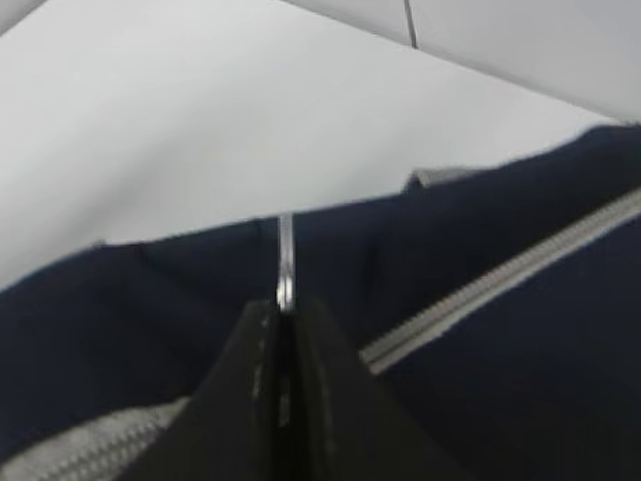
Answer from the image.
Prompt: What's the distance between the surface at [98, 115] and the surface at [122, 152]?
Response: They're about 6 centimeters apart.

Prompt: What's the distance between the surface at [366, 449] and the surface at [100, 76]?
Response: They're about 57 centimeters apart.

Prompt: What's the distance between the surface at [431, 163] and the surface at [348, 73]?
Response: They're about 11 centimeters apart.

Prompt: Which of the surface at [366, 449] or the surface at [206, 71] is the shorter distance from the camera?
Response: The surface at [366, 449] is in front.

